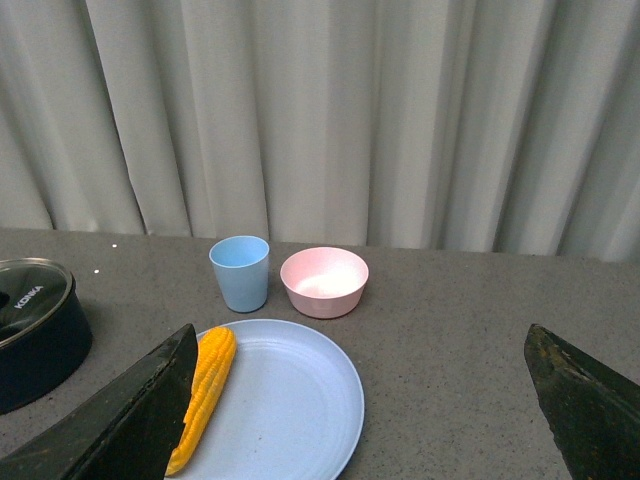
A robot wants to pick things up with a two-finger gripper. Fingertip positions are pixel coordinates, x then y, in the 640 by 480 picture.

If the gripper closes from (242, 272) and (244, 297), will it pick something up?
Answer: Yes

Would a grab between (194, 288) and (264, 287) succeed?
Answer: No

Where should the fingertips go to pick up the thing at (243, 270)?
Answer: [[207, 282], [277, 277]]

